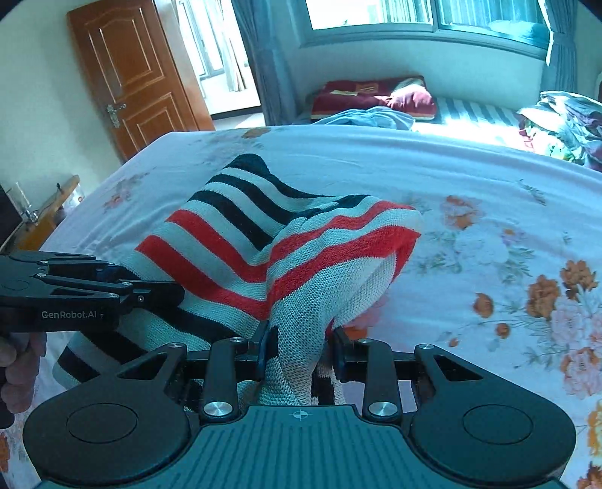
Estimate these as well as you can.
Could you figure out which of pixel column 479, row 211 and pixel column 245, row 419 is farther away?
Pixel column 479, row 211.
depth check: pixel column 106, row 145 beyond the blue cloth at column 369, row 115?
Yes.
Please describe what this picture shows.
A black gripper holds a knitted garment above a surface covered with a floral cloth, in a room with a door, a window and curtains.
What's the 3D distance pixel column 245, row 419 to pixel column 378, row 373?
About 3.9cm.
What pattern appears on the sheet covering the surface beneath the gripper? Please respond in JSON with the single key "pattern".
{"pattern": "floral"}
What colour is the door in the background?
The door in the background is brown.
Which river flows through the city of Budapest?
The Danube
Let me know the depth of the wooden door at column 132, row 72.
About 150.7cm.
